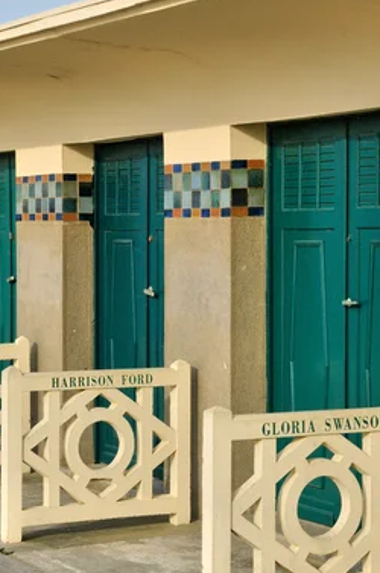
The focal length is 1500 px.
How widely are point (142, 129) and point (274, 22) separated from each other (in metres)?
2.30

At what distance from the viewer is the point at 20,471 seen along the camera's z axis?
827 centimetres

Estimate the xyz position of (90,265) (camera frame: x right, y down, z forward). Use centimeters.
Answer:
(-72, -15, 1092)

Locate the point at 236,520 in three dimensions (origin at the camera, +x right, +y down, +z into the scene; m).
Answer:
(0.20, 1.02, 6.53)

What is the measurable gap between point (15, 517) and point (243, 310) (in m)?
1.80

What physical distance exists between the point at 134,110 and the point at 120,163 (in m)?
0.82

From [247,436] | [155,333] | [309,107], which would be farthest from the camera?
[155,333]

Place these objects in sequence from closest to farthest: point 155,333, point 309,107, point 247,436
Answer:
point 247,436
point 309,107
point 155,333

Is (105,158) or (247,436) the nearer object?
(247,436)

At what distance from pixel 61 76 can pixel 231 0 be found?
3035 mm

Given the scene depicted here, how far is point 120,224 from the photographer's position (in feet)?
34.7

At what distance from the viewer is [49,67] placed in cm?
987

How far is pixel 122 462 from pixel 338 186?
1.96m

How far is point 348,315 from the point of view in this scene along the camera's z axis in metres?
8.21

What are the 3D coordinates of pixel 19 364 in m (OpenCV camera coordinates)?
(-1.21, 0.55, 10.66)

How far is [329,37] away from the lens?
7613 millimetres

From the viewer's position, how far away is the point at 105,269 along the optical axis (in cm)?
1077

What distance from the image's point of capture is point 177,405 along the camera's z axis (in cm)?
873

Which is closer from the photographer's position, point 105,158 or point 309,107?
point 309,107

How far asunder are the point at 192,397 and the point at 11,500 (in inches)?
54.7

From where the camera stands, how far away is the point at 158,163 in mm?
10022

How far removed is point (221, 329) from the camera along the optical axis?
8.91 meters
